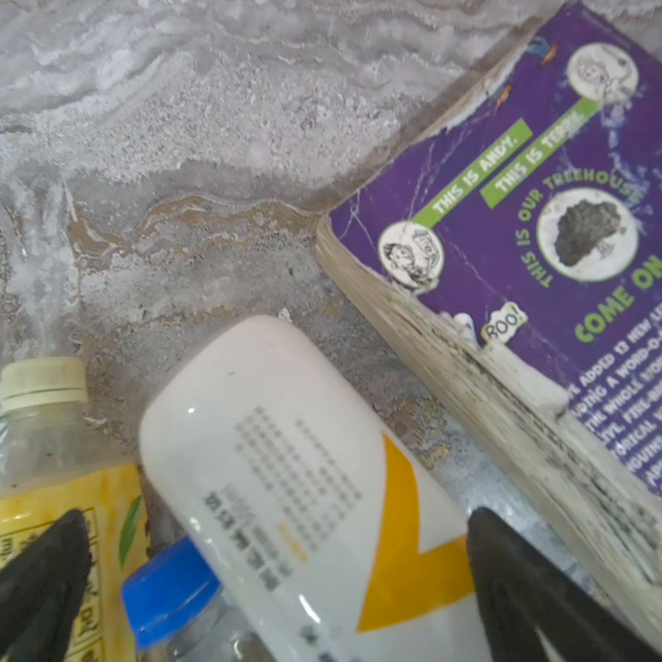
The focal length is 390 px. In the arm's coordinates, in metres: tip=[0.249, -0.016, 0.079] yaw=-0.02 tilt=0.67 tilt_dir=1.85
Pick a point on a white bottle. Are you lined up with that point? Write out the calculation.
White bottle: at (289, 450)
Going straight down, the gripper lands at: (270, 530)
Error right in the image ≈ 0.005 m
Error up in the image ≈ 0.018 m
Image right, in the arm's axes = (cos(yaw), sin(yaw)) = (cos(-0.02), sin(-0.02)) = (1.000, -0.020)
Image up, in the arm's axes = (-sin(yaw), cos(yaw)) = (0.020, 1.000)
Move = error right × image right + error up × image up = 0.005 × (1.000, -0.020) + 0.018 × (0.020, 1.000) = (0.005, 0.018) m
Target = tip + move = (0.249, -0.016) + (0.005, 0.018) = (0.254, 0.002) m
Length of the move = √(0.005² + 0.018²) = 0.019 m
Lined up (within 0.02 m)? 0.019 < 0.02, so yes
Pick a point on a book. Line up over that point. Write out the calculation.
Book: at (646, 272)
Going straight down, the gripper lands at: (270, 530)
Error right in the image ≈ 0.112 m
Error up in the image ≈ 0.064 m
Image right, in the arm's axes = (cos(yaw), sin(yaw)) = (cos(-0.02), sin(-0.02)) = (1.000, -0.020)
Image up, in the arm's axes = (-sin(yaw), cos(yaw)) = (0.020, 1.000)
Move = error right × image right + error up × image up = 0.112 × (1.000, -0.020) + 0.064 × (0.020, 1.000) = (0.113, 0.062) m
Target = tip + move = (0.249, -0.016) + (0.113, 0.062) = (0.362, 0.046) m
Length of the move = √(0.113² + 0.062²) = 0.129 m
Lined up before moving (within 0.02 m)? 0.129 ≥ 0.02, so no
